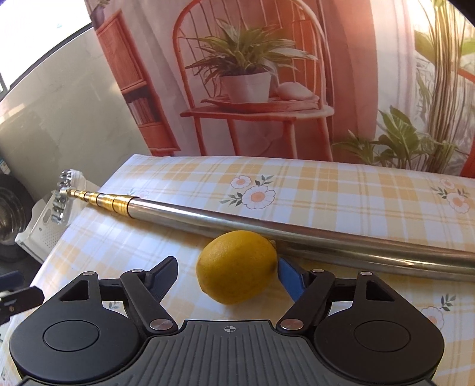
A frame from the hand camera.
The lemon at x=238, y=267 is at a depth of 14.8 cm.
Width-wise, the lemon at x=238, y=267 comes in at 6.2 cm.
